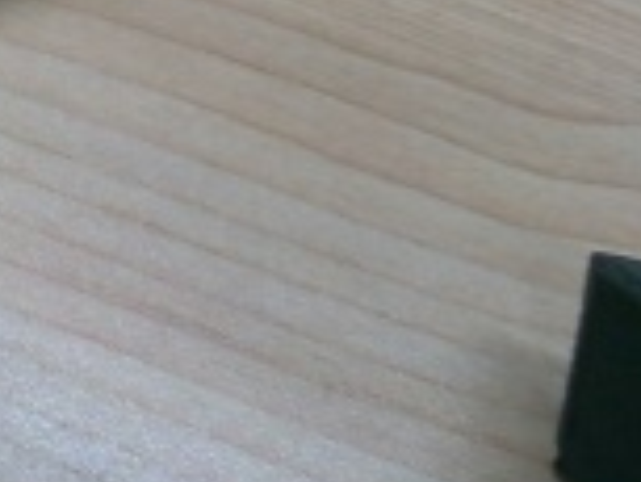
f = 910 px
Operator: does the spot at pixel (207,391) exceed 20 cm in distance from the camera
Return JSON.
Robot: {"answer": false}
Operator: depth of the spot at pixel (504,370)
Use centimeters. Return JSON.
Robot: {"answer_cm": 11.9}
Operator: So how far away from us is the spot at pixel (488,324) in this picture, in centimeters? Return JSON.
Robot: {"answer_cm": 12.2}
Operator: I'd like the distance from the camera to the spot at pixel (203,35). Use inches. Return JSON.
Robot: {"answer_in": 5.3}
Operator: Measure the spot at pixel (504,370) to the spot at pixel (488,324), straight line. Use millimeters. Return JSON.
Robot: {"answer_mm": 6}
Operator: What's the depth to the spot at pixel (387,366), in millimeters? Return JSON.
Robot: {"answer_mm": 117}
